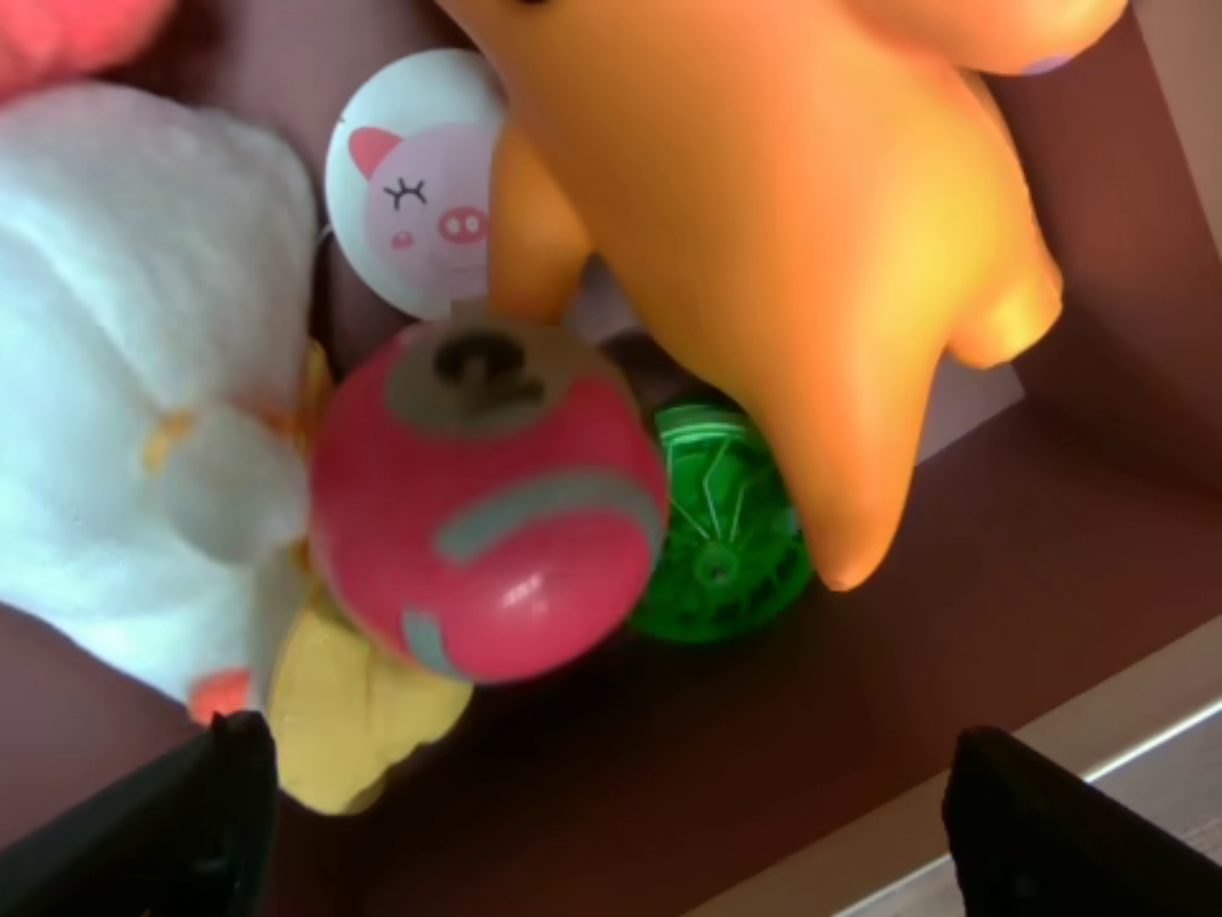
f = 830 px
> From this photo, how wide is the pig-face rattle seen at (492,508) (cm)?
It measures about 5.2 cm.
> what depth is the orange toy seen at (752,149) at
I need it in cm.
10.7 cm.
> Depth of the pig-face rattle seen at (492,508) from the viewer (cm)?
Around 11.4 cm.
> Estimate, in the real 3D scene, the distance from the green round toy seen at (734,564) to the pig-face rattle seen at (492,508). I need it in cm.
Best guess: 7.2 cm.
